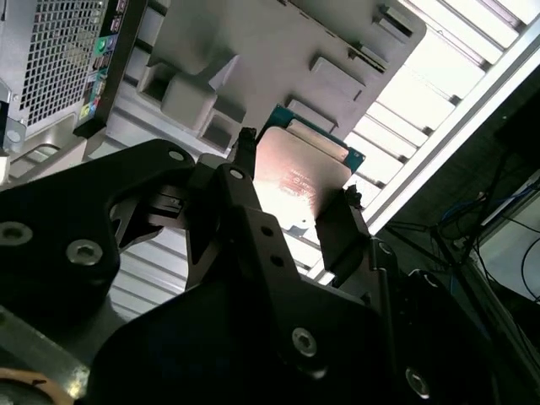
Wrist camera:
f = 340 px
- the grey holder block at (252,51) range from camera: 32.7 cm
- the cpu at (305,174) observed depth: 14.4 cm
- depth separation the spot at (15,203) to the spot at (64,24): 16.2 cm
